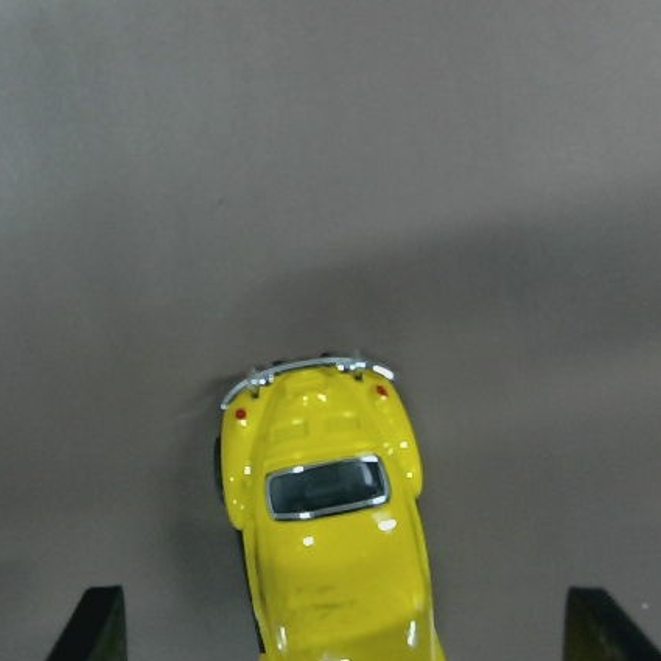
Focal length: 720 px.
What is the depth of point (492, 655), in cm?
19.9
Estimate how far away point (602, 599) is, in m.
0.138
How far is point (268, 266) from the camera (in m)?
0.174
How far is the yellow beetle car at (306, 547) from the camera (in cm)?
15.7
